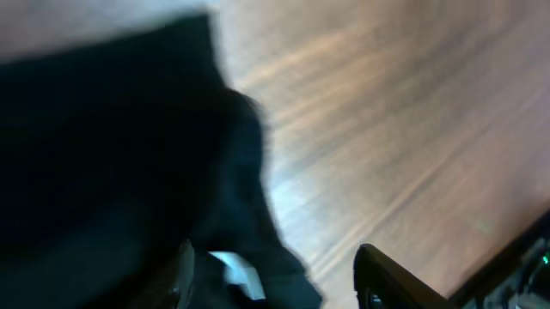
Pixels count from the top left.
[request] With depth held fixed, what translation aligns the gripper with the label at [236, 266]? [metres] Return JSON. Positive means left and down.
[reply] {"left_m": 0.029, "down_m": 0.098}
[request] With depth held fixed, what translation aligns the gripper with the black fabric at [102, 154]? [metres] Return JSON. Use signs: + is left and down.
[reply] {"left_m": 0.097, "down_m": -0.003}
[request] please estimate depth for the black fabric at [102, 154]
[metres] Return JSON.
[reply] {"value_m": 0.157}
